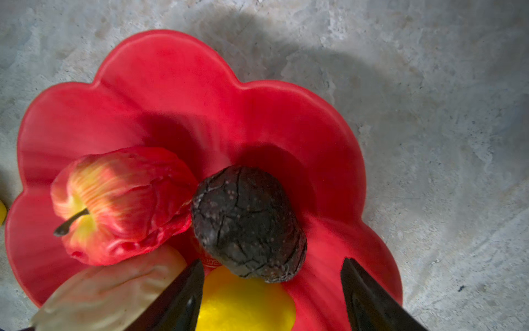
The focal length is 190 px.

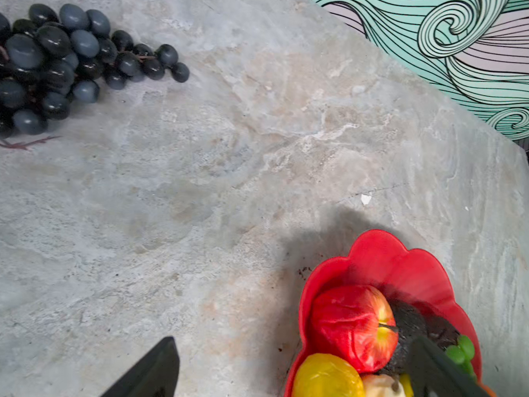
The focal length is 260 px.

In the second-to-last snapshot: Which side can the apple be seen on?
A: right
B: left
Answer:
B
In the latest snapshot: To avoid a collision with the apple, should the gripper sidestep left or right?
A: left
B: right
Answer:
A
